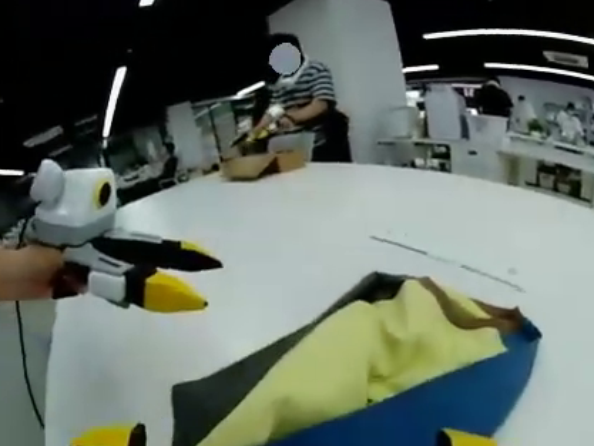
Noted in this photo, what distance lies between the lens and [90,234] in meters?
0.23

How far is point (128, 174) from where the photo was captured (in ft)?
15.24

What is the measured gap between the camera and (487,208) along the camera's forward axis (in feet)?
1.99

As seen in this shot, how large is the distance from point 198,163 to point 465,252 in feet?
18.32

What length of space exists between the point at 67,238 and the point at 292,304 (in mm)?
267

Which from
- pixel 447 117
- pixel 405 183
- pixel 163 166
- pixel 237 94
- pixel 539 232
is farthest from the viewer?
pixel 237 94

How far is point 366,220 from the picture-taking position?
61.7 cm

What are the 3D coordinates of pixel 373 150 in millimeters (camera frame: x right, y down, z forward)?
(742, -733, 2845)

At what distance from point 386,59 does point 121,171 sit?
456.0 centimetres

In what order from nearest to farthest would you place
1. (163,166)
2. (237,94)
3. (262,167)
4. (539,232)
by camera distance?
(539,232), (262,167), (163,166), (237,94)

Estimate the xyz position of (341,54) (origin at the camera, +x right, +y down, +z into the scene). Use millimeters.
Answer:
(420, -1633, 2549)

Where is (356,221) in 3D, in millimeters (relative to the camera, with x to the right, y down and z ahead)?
(123, -5, 619)

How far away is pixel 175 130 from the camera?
205.86 inches

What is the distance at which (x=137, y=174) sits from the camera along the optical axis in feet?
15.07

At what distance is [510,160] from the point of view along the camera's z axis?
205.7 cm

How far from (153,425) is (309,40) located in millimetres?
3319

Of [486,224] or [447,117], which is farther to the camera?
[447,117]

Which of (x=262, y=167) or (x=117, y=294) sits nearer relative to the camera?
(x=117, y=294)

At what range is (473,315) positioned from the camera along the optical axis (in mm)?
272

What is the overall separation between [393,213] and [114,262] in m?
0.56

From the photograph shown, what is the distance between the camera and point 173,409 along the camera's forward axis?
0.22 m

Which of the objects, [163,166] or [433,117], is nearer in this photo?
[433,117]

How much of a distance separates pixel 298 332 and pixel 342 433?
178 millimetres
